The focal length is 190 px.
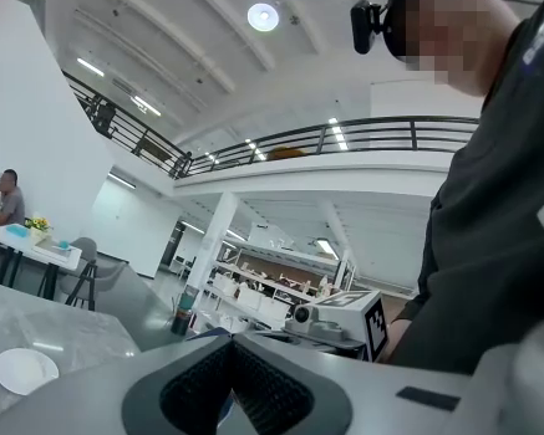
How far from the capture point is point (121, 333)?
468 millimetres

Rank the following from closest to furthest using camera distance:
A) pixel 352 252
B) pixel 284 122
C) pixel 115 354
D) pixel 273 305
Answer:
pixel 115 354 < pixel 273 305 < pixel 352 252 < pixel 284 122

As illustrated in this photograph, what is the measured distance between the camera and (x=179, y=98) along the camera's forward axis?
5642mm

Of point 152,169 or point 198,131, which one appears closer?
point 152,169

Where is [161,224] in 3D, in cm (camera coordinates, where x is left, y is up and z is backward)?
(338.6, -14.9, -512.1)

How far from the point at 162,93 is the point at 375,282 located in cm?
975.8

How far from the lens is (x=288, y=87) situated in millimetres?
4365

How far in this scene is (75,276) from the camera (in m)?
1.068

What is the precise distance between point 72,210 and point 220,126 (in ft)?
15.010

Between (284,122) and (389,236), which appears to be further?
(284,122)

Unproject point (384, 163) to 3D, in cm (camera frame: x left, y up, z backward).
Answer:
(-117.5, 57.4, -189.7)

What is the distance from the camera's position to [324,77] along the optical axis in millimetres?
4085

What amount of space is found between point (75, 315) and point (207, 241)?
8.456 ft

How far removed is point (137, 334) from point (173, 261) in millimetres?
3860

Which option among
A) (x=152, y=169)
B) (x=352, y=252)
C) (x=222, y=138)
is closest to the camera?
(x=152, y=169)

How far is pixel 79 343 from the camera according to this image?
28.5cm

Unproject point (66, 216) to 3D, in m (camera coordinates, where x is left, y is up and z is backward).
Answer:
(2.873, 0.115, -1.700)

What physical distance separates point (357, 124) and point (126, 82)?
7316 millimetres

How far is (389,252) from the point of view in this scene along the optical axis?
12.726 feet

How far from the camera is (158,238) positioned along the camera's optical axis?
5.046 metres

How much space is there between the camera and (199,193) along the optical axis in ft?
12.198

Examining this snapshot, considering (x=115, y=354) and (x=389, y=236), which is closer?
(x=115, y=354)

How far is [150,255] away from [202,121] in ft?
15.518
